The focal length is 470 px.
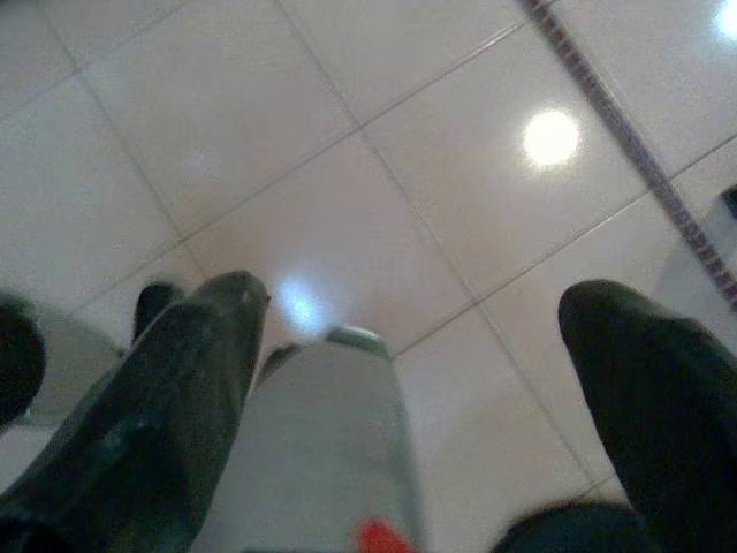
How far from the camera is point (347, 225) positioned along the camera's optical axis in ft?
2.034

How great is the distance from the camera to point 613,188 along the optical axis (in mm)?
622

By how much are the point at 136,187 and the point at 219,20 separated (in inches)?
9.71

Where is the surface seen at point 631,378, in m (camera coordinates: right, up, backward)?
(0.042, -0.017, -0.075)

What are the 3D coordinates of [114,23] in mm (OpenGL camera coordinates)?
(-334, 324, -611)

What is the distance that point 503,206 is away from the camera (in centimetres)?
62.3

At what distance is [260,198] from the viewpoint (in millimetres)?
616

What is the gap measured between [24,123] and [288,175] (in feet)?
1.158

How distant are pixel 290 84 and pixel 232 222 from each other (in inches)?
7.86

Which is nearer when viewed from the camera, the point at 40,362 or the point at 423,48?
the point at 40,362

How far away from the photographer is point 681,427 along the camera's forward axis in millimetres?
64

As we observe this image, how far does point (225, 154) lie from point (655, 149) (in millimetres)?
573

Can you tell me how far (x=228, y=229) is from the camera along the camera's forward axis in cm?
61.4

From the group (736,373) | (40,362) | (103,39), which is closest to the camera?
(736,373)

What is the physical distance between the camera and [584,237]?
0.622 m

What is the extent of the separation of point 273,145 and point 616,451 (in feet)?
1.955

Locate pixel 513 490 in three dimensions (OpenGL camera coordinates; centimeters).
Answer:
(19.2, -29.2, -61.7)

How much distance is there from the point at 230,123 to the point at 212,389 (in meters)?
0.609

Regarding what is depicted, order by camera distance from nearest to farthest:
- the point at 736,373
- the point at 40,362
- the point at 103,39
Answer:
the point at 736,373 < the point at 40,362 < the point at 103,39

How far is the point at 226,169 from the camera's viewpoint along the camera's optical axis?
2.018ft

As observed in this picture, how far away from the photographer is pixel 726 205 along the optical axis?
0.613 metres
